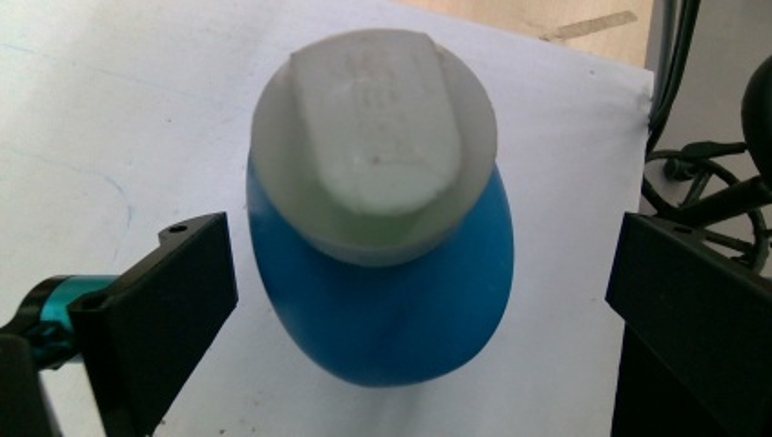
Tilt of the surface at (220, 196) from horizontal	0°
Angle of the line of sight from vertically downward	20°
